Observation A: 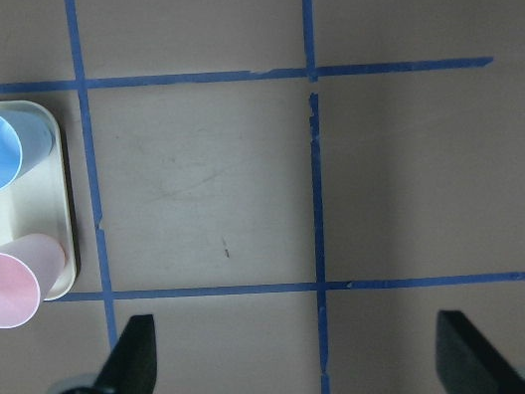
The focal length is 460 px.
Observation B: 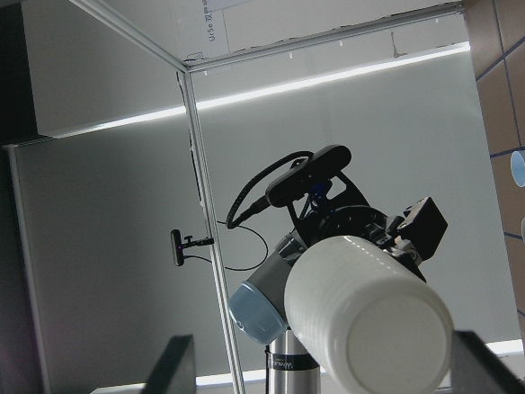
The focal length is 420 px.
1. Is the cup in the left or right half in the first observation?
left
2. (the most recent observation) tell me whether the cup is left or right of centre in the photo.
right
